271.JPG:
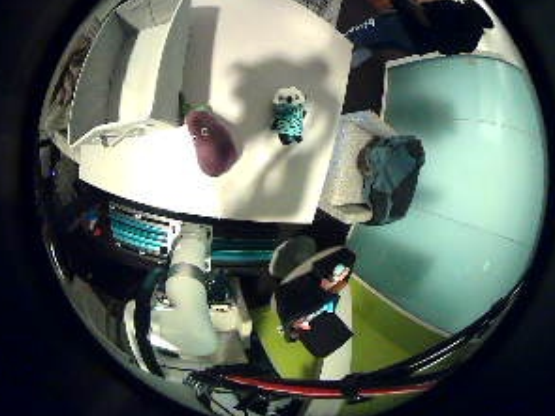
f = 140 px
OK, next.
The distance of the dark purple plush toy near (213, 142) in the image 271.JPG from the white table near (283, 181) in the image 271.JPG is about 232 millimeters.
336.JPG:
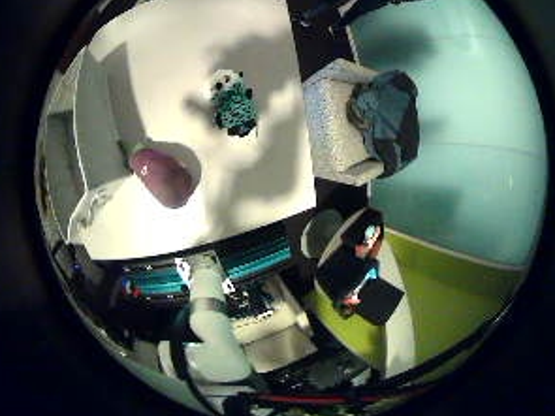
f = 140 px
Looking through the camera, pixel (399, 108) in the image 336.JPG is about 616 millimeters away.
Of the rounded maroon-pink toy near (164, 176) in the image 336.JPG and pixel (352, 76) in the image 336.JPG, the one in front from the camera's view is the rounded maroon-pink toy near (164, 176) in the image 336.JPG.
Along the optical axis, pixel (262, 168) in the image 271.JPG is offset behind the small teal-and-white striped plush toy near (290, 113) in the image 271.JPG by 84 millimeters.
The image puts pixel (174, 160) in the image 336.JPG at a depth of 217 millimeters.
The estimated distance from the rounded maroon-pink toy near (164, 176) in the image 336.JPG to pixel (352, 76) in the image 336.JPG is 1129 millimeters.
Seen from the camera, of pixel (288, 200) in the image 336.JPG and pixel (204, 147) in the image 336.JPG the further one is pixel (288, 200) in the image 336.JPG.
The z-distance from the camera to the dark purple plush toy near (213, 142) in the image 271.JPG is 230 millimeters.
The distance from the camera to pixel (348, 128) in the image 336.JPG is 784 millimeters.
